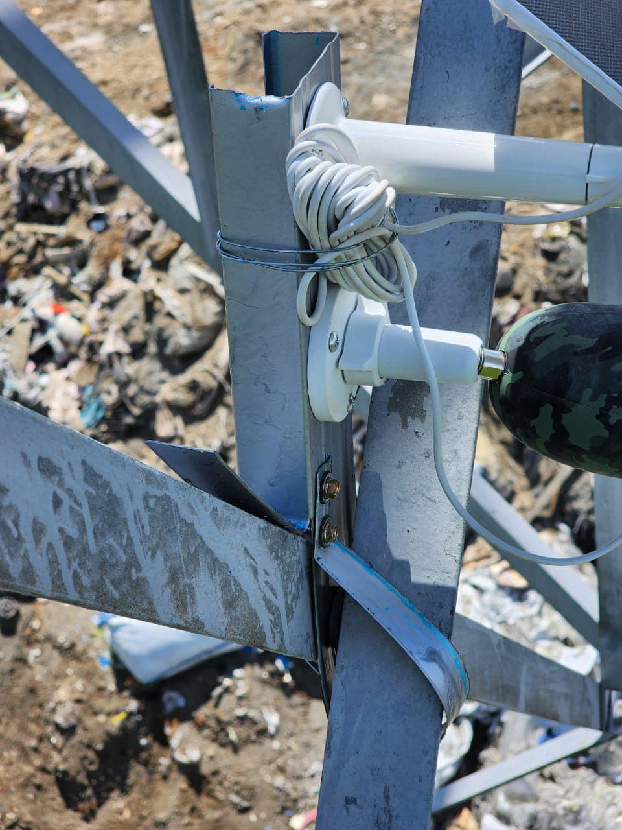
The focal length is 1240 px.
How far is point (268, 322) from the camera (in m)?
0.657
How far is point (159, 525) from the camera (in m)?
0.567
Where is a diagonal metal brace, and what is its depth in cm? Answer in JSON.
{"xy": [400, 623], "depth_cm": 68.7}
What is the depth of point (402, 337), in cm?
67.8
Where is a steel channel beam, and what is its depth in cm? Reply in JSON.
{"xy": [273, 293], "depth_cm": 64.9}
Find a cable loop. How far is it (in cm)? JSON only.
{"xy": [345, 222], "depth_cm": 61.5}
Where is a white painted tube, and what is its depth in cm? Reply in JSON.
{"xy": [473, 163], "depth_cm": 64.1}
